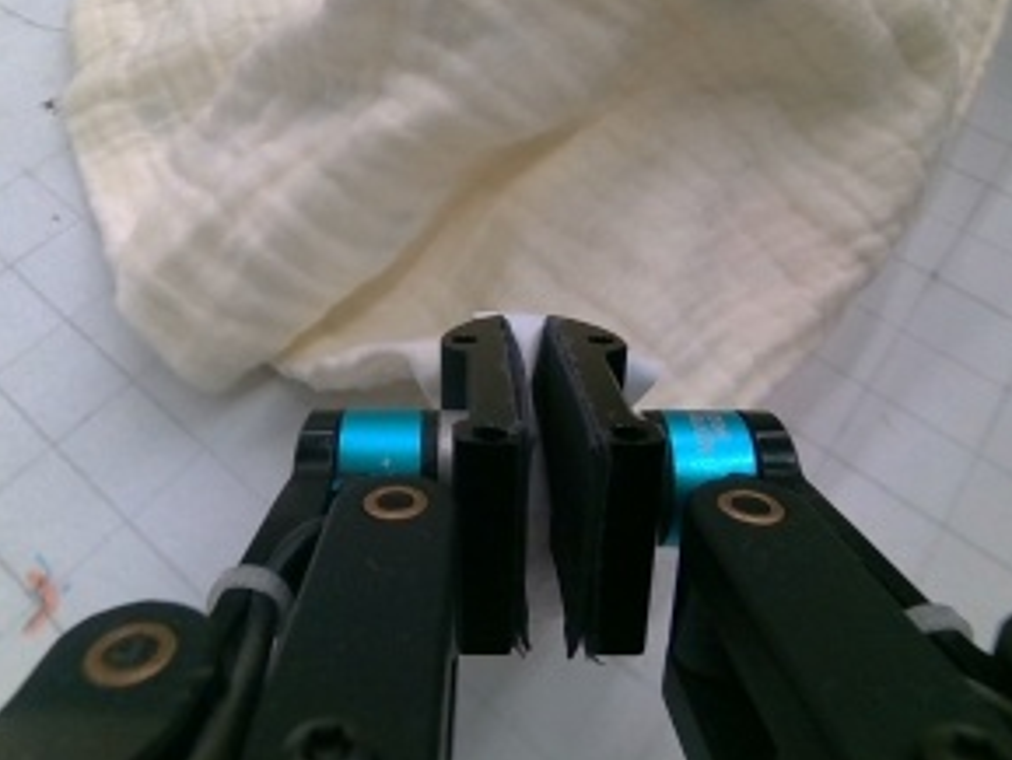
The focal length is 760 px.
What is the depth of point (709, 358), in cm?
13.8
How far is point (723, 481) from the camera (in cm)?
7.5
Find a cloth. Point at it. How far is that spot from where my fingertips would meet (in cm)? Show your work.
Where the fingertips would meet: at (517, 397), depth ≈ 11.4 cm
Cloth: at (593, 124), depth ≈ 14.1 cm
Forward = object depth − fingertip depth = 14.1 − 11.4 = 2.7 cm
Right of the fingertips ≈ 1.7 cm
Down from the fingertips ≈ -4.9 cm
Distance = √(forward² + right² + down²) = √(2.7² + 1.7² + (-4.9)²) = 5.8 cm
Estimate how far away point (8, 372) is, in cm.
16.1
